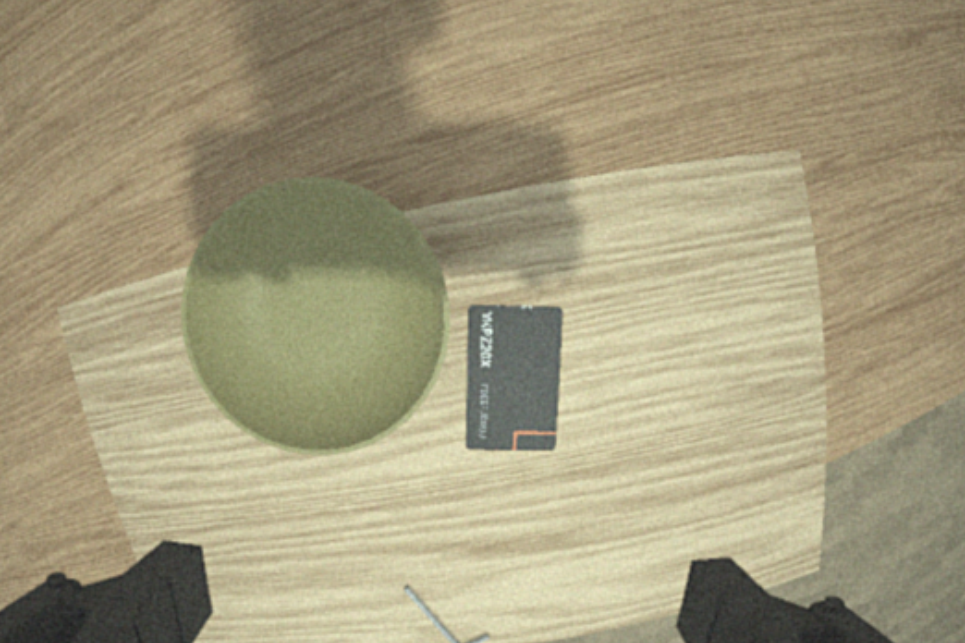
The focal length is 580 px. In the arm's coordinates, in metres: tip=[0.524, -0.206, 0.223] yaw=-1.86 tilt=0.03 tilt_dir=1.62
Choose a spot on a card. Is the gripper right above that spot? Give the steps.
Card: pixel (513, 377)
Spot straight below the gripper: (461, 376)
Error right in the picture ≈ 0.030 m
Error up in the picture ≈ 0.001 m
Picture right, in the arm's axes = (cos(yaw), sin(yaw)) = (cos(-1.86), sin(-1.86)) = (-0.285, -0.958)
Picture up, in the arm's axes = (-sin(yaw), cos(yaw)) = (0.958, -0.285)
Move = error right · picture right + error up · picture up = 0.030 · (-0.285, -0.958) + 0.001 · (0.958, -0.285) = (-0.008, -0.029) m
Goal = tip + move = (0.524, -0.206) + (-0.008, -0.029) = (0.516, -0.235) m
Distance to move = √((-0.008)² + (-0.029)²) = 0.030 m
Lined up (within 0.02 m)? 0.030 ≥ 0.02, so no
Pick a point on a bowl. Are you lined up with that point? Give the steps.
Bowl: pixel (315, 316)
Spot straight below the gripper: (461, 376)
Error right in the picture ≈ -0.084 m
Error up in the picture ≈ 0.033 m
Picture right, in the arm's axes = (cos(yaw), sin(yaw)) = (cos(-1.86), sin(-1.86)) = (-0.285, -0.958)
Picture up, in the arm's axes = (-sin(yaw), cos(yaw)) = (0.958, -0.285)
Move = error right · picture right + error up · picture up = -0.084 · (-0.285, -0.958) + 0.033 · (0.958, -0.285) = (0.056, 0.071) m
Goal = tip + move = (0.524, -0.206) + (0.056, 0.071) = (0.580, -0.135) m
Distance to move = √(0.056² + 0.071²) = 0.090 m
Lined up (within 0.02 m)? 0.090 ≥ 0.02, so no
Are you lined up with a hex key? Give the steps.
Hex key: pixel (440, 627)
Spot straight below the gripper: (461, 376)
Error right in the picture ≈ -0.008 m
Error up in the picture ≈ -0.173 m
Picture right, in the arm's axes = (cos(yaw), sin(yaw)) = (cos(-1.86), sin(-1.86)) = (-0.285, -0.958)
Picture up, in the arm's axes = (-sin(yaw), cos(yaw)) = (0.958, -0.285)
Move = error right · picture right + error up · picture up = -0.008 · (-0.285, -0.958) + (-0.173) · (0.958, -0.285) = (-0.163, 0.057) m
Goal = tip + move = (0.524, -0.206) + (-0.163, 0.057) = (0.361, -0.149) m
Distance to move = √((-0.163)² + 0.057²) = 0.173 m
Lined up (within 0.02 m)? 0.173 ≥ 0.02, so no
